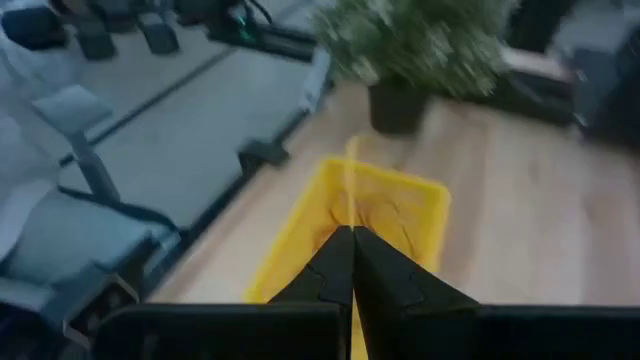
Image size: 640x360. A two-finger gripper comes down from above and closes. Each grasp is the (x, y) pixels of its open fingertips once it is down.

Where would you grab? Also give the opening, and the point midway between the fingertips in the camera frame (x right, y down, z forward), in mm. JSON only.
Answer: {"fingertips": [[401, 260], [446, 266]], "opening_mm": 35, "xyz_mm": [80, 64, 255]}

